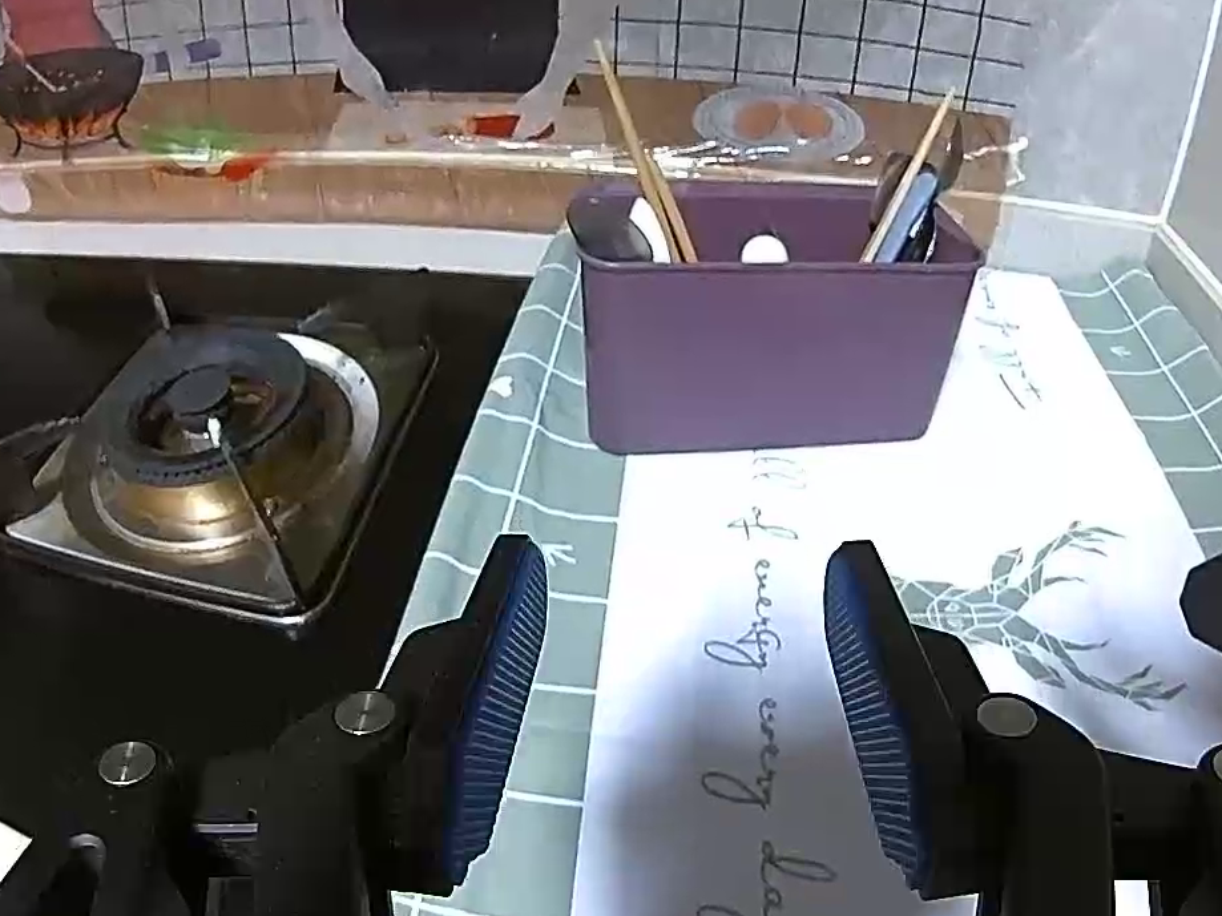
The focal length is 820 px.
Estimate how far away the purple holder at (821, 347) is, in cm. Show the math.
Real span ≈ 18.0 cm
Opposite edges: (584, 322), (965, 305)
Apparent span = sqrt((965 - 584)^2 + (322 - 305)^2) = 381 px
Distance = focal length * real span / apparent span = 820 * 18.0 / 381 = 38.7 cm
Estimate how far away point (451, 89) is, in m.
0.545
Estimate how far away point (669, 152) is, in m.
0.564
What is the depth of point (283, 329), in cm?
45.5
